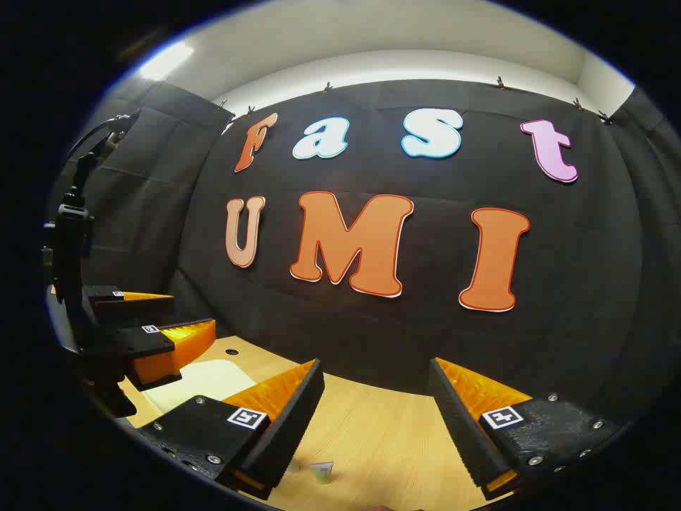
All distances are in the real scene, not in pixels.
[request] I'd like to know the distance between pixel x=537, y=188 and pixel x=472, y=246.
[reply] 27.8 centimetres.
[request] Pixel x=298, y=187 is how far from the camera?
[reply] 72.8 centimetres.
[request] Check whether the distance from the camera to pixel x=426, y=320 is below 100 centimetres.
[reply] Yes.
